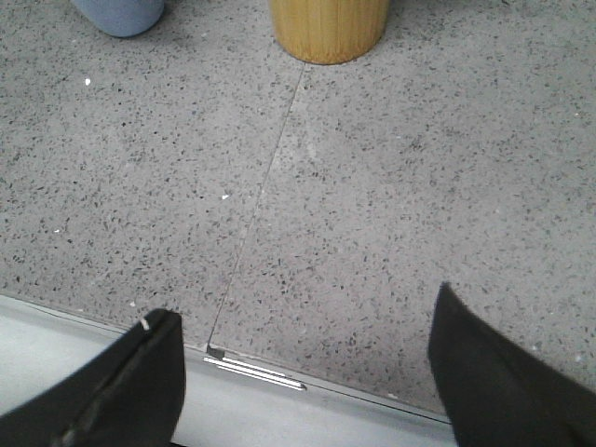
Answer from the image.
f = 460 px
The camera sees the surface at (412, 128) at a depth of 0.286 m.
In this photo, of the surface at (443, 383) and the surface at (357, 304), the one closer to the camera is the surface at (443, 383).
The image puts the surface at (493, 316) at a depth of 0.235 m.
